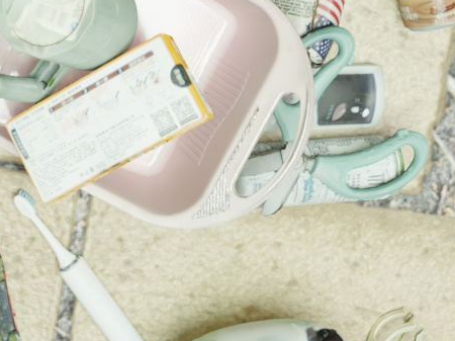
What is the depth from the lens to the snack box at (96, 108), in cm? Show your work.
Edges: (23, 162), (189, 74)
True span across the view ≈ 14.9 cm
Span in the image = √((189 − 23)² + (162 − 74)²) = 188 px
Focal length ≈ 930 px
Depth = focal length × true span / span in the image = 930 × 14.9 / 188 = 73.7 cm
